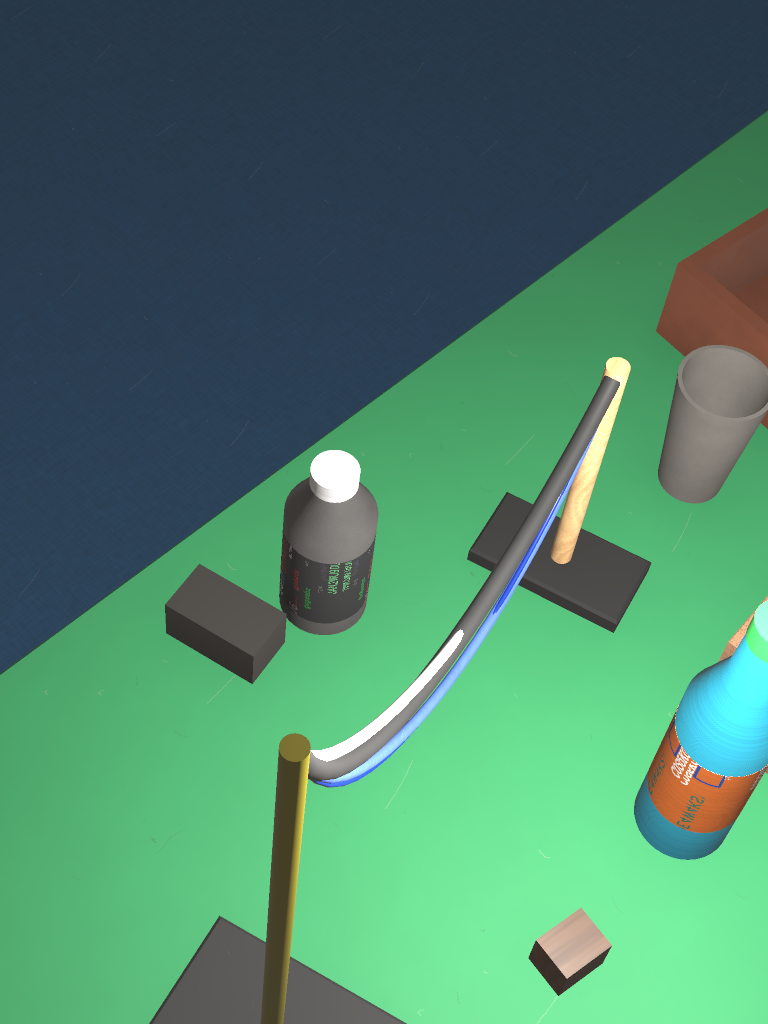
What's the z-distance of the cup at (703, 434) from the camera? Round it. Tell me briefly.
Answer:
1.12 metres from the camera.
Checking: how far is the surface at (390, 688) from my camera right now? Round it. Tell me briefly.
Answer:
Looks like 1.08 metres.
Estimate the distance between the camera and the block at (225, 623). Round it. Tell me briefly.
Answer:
Roughly 1.06 metres.
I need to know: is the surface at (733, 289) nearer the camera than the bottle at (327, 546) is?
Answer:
No
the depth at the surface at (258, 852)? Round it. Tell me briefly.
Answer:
About 1.01 metres.
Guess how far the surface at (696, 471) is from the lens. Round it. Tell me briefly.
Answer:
Its depth is about 1.15 metres.
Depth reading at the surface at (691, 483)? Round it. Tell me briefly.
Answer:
Depth: 1.17 metres.
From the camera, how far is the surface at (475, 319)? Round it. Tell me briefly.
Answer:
I'd estimate 2.10 metres.
